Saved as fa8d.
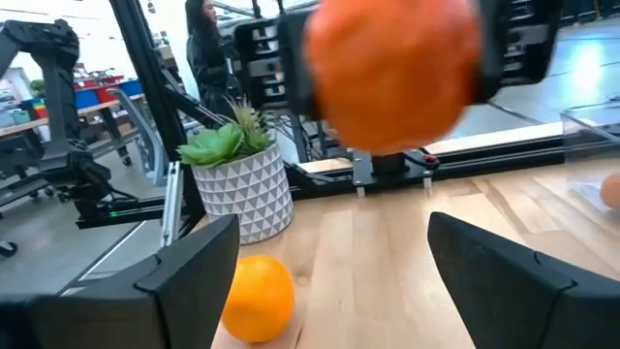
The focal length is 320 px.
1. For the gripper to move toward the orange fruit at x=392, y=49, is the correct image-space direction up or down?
Up
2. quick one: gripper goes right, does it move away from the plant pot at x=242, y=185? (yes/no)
Yes
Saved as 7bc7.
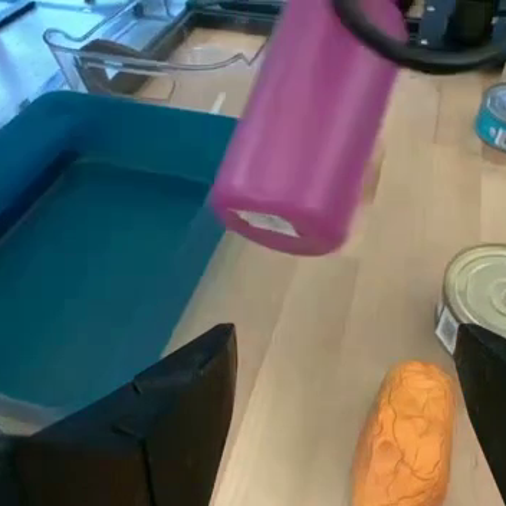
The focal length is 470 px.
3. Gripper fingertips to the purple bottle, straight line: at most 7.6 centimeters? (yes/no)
No
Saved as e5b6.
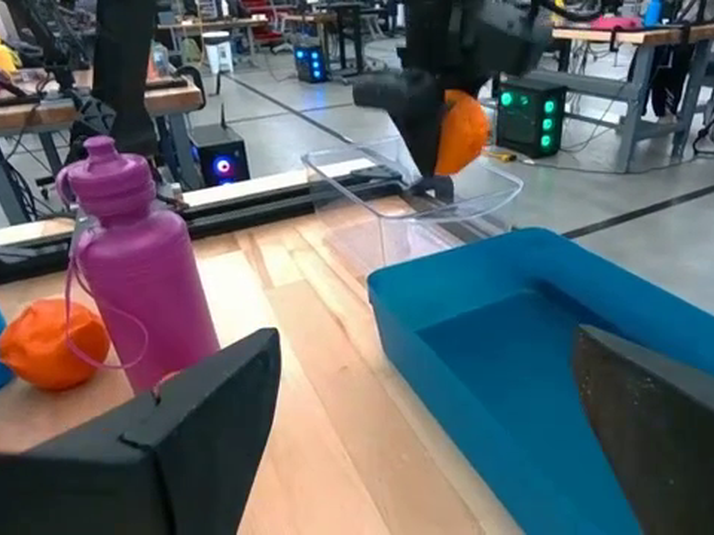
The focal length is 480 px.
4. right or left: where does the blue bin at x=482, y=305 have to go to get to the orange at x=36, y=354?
Left
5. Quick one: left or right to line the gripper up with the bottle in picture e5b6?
Left
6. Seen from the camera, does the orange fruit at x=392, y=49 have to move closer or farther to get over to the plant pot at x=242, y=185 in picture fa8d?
Farther
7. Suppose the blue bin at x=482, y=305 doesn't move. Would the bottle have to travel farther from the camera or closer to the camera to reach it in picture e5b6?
Farther
